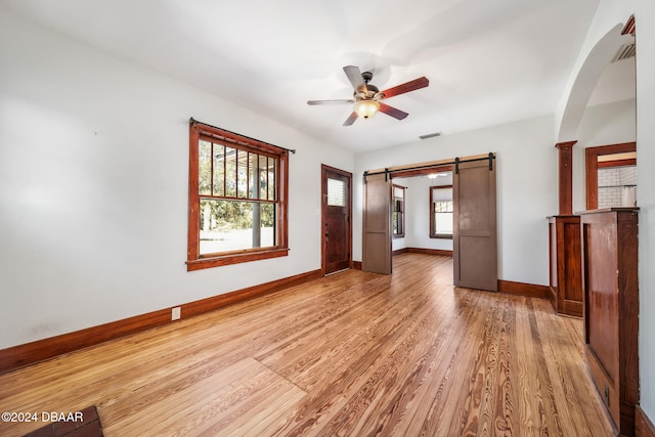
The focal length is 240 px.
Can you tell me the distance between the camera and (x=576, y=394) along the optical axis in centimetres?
158

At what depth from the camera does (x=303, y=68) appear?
2.56 metres

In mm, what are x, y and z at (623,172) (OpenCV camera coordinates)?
(5233, -813, 4254)

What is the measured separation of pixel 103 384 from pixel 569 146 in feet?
18.7

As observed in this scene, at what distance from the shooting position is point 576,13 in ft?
6.25

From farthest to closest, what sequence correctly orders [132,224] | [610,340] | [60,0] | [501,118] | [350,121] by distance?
[501,118]
[350,121]
[132,224]
[60,0]
[610,340]

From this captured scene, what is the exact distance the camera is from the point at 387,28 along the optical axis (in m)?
2.03

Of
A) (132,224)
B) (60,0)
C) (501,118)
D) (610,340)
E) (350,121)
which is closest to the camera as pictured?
(610,340)

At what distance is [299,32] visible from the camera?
2.08 metres

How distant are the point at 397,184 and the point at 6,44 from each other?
7565 mm

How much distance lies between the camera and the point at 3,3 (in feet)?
5.98

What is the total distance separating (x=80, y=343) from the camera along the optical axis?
84.3 inches

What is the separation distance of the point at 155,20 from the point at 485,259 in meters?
5.04

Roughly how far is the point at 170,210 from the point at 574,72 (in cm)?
459

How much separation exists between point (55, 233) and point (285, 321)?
2208mm

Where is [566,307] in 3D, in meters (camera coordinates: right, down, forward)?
(2.86, 1.07, 2.89)

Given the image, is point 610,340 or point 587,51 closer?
point 610,340

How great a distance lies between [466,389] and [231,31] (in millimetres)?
3315

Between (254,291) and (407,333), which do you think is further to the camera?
(254,291)

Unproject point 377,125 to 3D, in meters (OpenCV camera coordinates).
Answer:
(0.83, -1.56, 4.03)

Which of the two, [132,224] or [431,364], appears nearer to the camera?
[431,364]

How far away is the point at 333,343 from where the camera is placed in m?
2.24

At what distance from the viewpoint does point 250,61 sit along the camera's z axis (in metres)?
2.47
